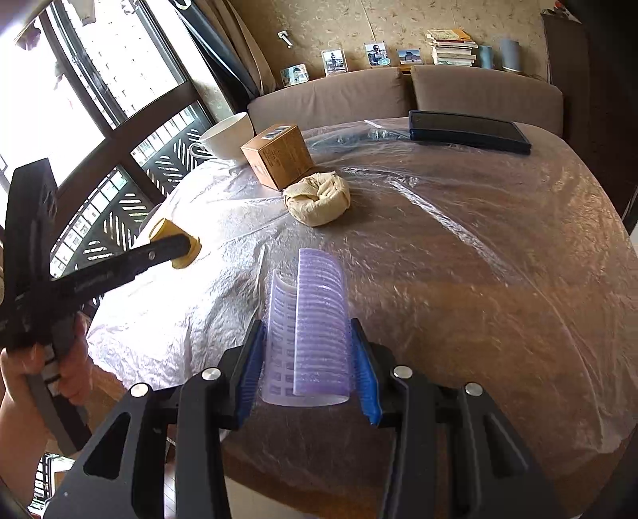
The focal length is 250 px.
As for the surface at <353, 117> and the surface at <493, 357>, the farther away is the surface at <353, 117>.
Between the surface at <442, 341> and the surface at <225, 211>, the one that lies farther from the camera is the surface at <225, 211>.
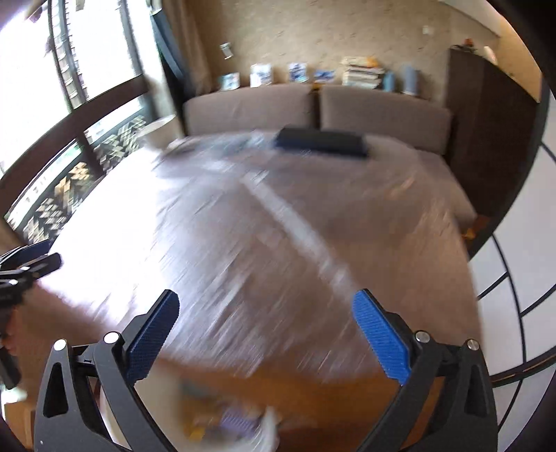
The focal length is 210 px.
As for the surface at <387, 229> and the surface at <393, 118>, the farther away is the surface at <393, 118>.
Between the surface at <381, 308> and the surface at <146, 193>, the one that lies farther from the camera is the surface at <146, 193>.
